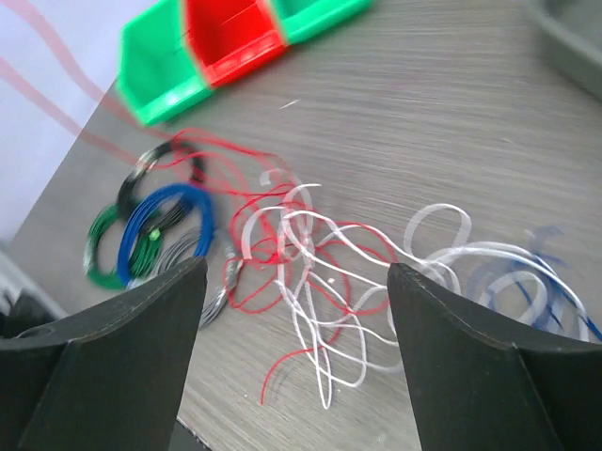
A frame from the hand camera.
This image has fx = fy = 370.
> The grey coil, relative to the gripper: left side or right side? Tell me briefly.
Confirmed: left.
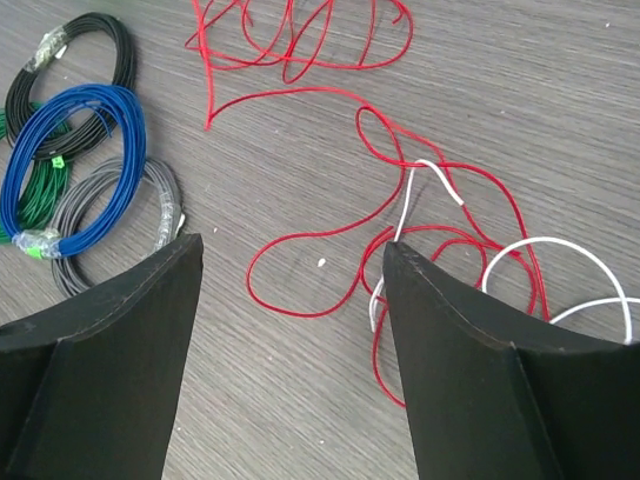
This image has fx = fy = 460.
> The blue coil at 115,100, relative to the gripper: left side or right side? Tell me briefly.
Confirmed: left.
